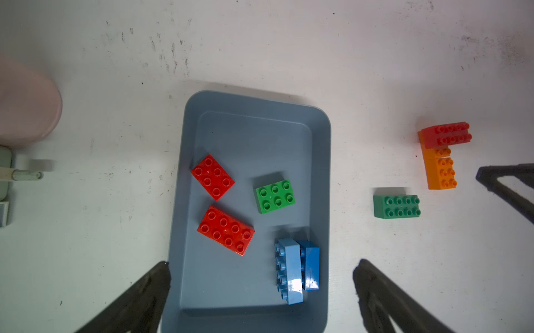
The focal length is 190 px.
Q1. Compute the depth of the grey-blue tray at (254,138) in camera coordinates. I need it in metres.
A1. 0.268

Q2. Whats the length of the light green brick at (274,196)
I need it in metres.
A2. 0.049

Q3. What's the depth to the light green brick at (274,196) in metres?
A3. 0.242

